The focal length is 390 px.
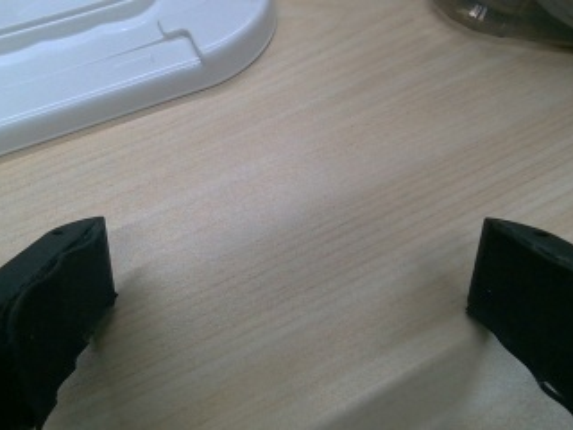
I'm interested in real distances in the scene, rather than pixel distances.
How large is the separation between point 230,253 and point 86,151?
5.7 cm

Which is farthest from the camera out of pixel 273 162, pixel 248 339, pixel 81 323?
pixel 273 162

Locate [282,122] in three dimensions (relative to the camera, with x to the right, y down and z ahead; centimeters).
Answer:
(-0.2, -2.9, 12.5)

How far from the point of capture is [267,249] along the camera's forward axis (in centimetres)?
10.6

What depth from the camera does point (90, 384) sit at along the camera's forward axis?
0.088m

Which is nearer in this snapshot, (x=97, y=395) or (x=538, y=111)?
(x=97, y=395)

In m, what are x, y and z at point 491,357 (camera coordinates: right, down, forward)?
(0.049, 0.034, 0.097)

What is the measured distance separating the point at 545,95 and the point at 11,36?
0.586 feet

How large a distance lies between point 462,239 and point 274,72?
80 mm

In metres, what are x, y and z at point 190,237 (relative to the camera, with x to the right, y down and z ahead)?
(-0.027, 0.006, 0.106)

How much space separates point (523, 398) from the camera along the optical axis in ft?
0.308

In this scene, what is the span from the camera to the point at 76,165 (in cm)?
11.3

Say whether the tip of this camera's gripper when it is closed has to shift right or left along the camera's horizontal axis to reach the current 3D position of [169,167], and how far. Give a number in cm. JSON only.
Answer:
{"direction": "left", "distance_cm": 3.6}

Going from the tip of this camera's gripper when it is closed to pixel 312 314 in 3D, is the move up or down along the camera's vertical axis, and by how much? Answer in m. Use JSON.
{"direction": "down", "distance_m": 0.018}

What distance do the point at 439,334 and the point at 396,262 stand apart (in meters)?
0.020

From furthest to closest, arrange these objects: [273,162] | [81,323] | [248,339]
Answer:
1. [273,162]
2. [248,339]
3. [81,323]

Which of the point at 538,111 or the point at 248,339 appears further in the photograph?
the point at 538,111

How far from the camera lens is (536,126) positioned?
0.130 metres

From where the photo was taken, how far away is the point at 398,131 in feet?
0.413

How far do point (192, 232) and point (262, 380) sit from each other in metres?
0.043

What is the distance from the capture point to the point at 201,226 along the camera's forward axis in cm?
10.7

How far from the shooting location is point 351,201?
0.374 feet

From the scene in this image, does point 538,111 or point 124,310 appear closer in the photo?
point 124,310

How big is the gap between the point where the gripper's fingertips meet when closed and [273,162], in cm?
2.4

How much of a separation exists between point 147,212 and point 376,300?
0.067m

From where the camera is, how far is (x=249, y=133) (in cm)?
12.2

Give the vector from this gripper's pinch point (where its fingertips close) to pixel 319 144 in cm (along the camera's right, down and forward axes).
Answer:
(1.0, -3.0, 0.8)
